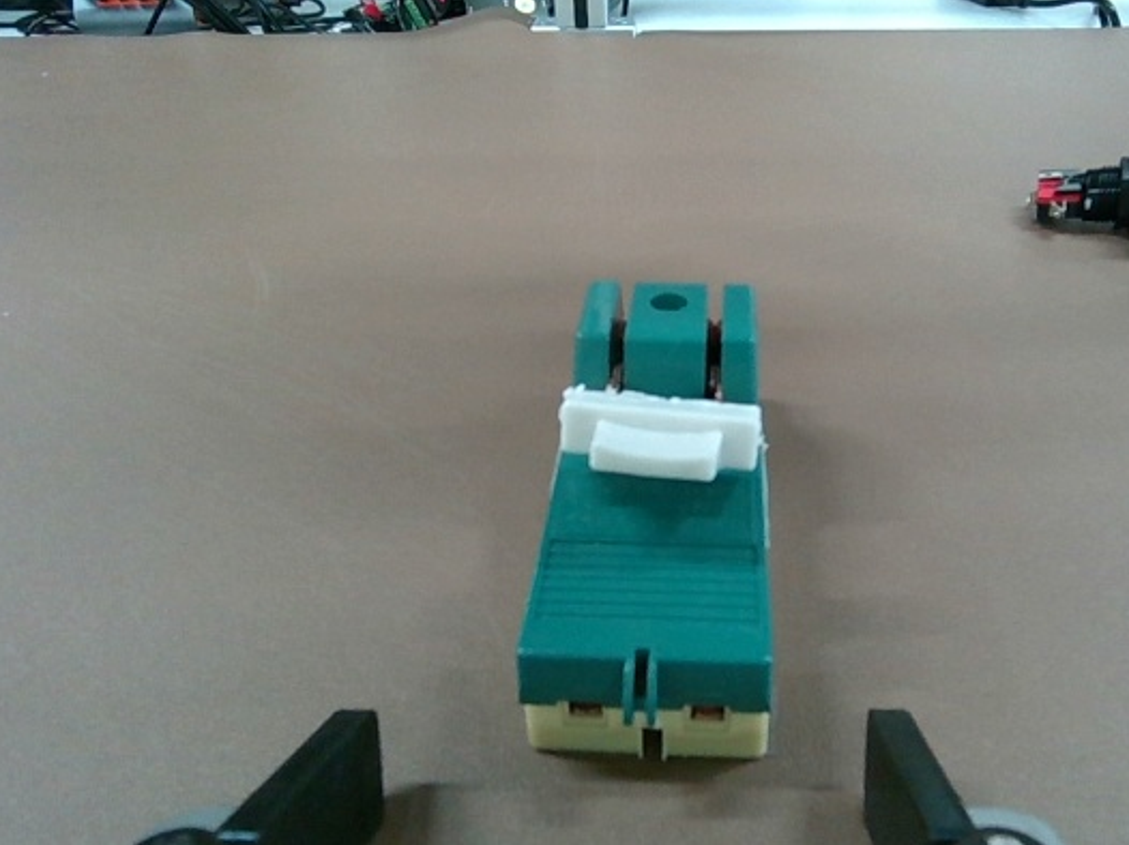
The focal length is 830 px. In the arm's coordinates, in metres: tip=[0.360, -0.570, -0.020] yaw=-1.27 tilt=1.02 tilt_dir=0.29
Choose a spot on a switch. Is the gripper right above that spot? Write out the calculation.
Switch: at (647, 567)
Spot straight below the gripper: (624, 761)
Offset right in the picture ≈ 0.005 m
Offset up in the picture ≈ 0.014 m
Picture right, in the arm's axes = (cos(yaw), sin(yaw)) = (cos(-1.27), sin(-1.27)) = (0.296, -0.955)
Picture up, in the arm's axes = (-sin(yaw), cos(yaw)) = (0.955, 0.296)
Move = offset right * picture right + offset up * picture up = 0.005 * (0.296, -0.955) + 0.014 * (0.955, 0.296) = (0.015, -0.001) m
New position = tip + move = (0.360, -0.570) + (0.015, -0.001) = (0.375, -0.571) m
Distance to move = sqrt(0.015^2 + (-0.001)^2) = 0.015 m
Lined up (within 0.02 m)? 0.015 < 0.02, so yes
